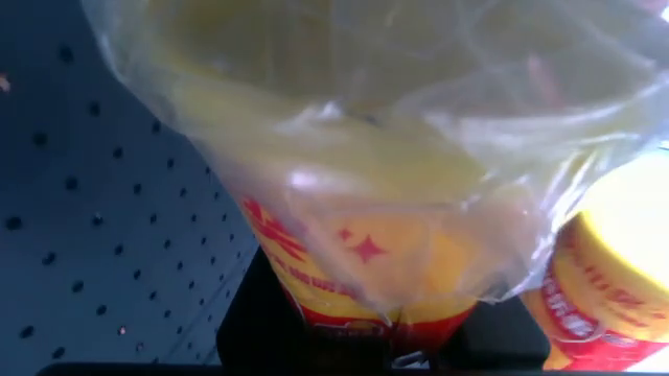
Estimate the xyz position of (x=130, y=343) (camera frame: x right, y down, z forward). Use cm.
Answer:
(-13.3, 9.8, 22.0)

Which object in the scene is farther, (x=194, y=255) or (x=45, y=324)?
(x=194, y=255)

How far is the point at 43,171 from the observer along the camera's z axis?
153mm

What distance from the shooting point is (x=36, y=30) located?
138 millimetres

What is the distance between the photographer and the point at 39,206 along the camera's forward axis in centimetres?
15.5

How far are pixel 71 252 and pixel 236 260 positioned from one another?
149mm

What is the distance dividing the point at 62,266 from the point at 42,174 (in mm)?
49

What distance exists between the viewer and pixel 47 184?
0.156 metres

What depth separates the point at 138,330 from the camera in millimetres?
225

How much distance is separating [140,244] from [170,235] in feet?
0.074

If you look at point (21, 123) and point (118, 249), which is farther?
point (118, 249)

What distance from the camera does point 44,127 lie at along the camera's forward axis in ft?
0.490

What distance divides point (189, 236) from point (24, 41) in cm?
14.6

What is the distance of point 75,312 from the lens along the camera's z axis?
0.598 ft

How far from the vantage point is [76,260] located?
176mm

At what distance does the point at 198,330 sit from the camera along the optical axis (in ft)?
0.928

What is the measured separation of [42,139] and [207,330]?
206mm

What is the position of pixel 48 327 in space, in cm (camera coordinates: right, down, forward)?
(-14.5, 6.8, 17.1)

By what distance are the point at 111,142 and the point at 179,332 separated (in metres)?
0.160

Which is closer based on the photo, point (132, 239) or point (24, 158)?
point (24, 158)

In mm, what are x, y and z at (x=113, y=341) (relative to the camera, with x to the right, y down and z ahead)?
(-136, 91, 208)
